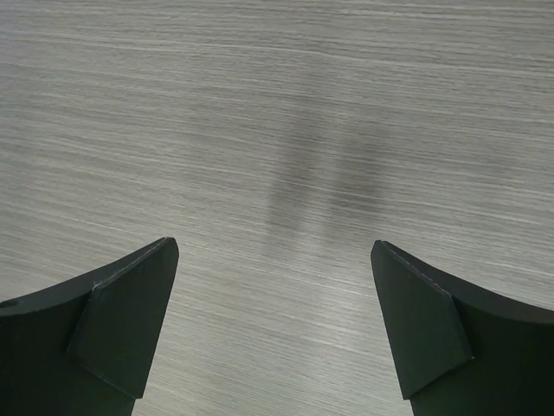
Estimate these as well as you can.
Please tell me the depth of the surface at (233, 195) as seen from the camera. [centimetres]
27.5cm from the camera.
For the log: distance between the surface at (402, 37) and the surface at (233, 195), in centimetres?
About 17.0cm apart.
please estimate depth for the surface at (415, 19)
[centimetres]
Looks like 23.3cm.
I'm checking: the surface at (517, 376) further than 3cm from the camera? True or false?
true
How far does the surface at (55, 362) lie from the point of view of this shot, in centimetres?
Roughly 7.0cm.
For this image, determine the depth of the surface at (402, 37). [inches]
It's 9.3in away.
